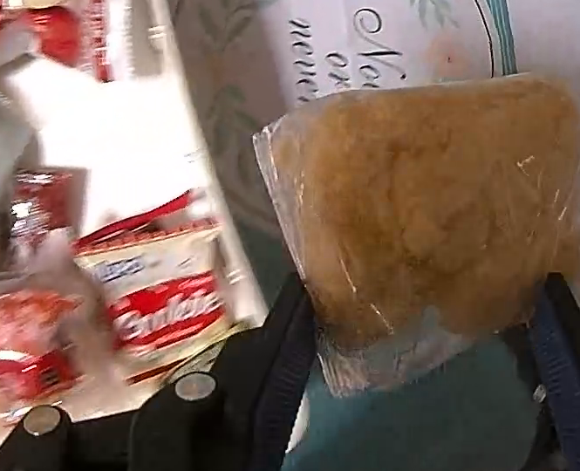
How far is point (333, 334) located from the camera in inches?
4.64

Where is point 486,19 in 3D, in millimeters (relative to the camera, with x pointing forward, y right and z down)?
(315, 126, -142)

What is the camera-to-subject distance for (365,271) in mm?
111

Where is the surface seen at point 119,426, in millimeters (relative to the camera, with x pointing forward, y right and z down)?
(84, -30, 32)

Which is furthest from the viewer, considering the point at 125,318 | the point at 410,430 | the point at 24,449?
the point at 410,430

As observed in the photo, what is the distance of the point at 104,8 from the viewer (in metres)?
0.239

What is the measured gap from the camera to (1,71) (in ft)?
0.866

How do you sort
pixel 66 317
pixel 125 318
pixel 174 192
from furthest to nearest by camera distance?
pixel 174 192, pixel 125 318, pixel 66 317

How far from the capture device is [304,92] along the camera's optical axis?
30.1 cm

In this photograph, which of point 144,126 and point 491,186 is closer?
point 491,186

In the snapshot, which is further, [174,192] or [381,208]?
[174,192]

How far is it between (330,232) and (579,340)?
5.4cm

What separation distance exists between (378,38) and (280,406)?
264 millimetres

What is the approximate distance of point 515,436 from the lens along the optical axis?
0.362 metres

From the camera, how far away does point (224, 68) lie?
29.1 centimetres

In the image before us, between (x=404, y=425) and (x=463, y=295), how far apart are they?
0.258 meters

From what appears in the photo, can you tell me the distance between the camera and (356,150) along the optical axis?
0.359ft

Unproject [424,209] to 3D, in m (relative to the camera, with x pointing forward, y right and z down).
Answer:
(0.109, 0.028, -0.005)

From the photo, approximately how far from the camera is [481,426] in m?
0.354

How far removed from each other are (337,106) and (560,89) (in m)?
0.054

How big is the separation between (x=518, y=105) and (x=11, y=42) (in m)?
0.245

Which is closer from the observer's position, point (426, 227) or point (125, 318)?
point (426, 227)
